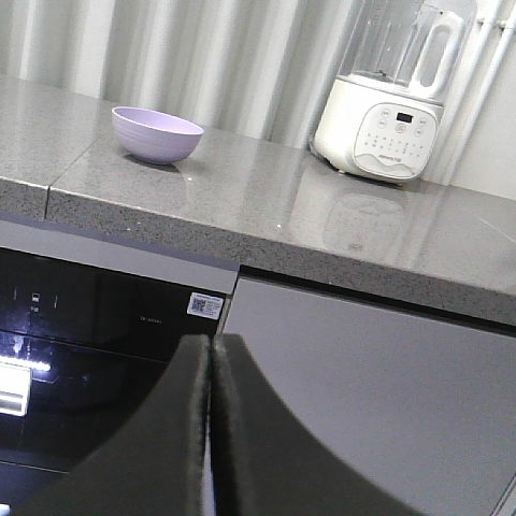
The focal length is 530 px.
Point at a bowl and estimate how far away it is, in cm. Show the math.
Pixel: (160, 139)
Opposite edges: (114, 127), (194, 147)
Size in the image = sqrt((194 - 114)^2 + (147 - 127)^2) = 82 px
True size: about 11.7 cm
Distance = focal length * true size / size in the image = 530 * 11.7 / 82 = 75.6 cm
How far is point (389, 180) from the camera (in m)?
1.058
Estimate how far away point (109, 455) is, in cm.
7.2
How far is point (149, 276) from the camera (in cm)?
64.8
